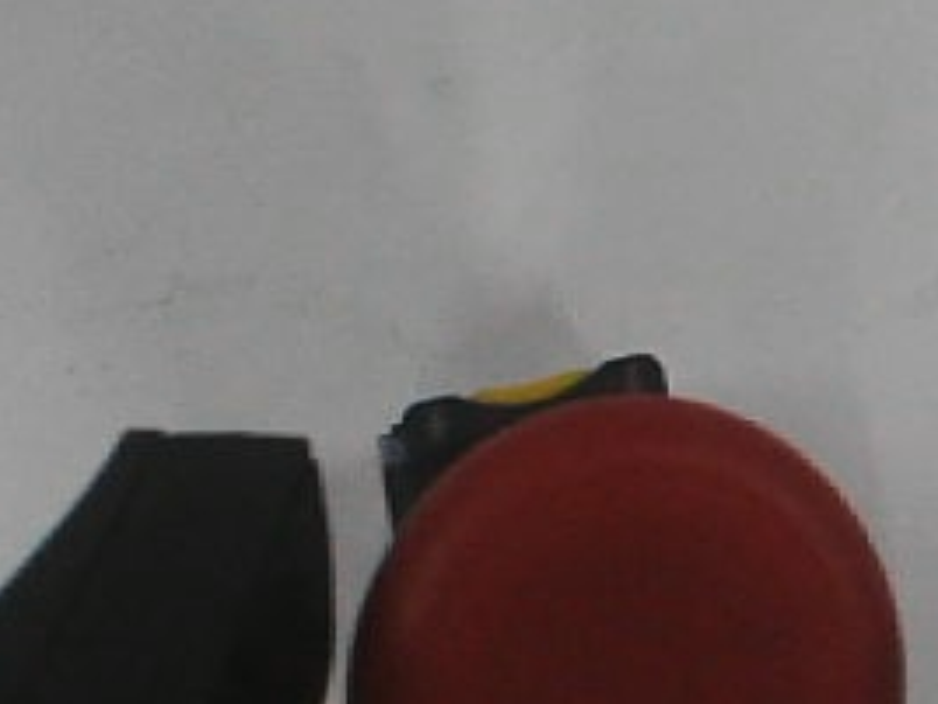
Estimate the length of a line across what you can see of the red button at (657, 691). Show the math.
True span ≈ 4.0 cm
Edges: (351, 691), (901, 691)
Span in pixels = 901 - 351 = 550 px
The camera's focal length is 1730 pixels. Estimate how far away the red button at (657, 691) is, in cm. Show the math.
Depth = focal length · true span / span in pixels = 1730 · 4.0 / 550 = 12.6 cm
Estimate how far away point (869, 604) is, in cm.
12.9
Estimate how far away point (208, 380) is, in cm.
19.8
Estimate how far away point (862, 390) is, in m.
0.211
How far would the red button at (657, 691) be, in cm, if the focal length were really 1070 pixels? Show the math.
Depth = focal length · true span / span in pixels = 1070 · 4.0 / 550 = 7.8 cm
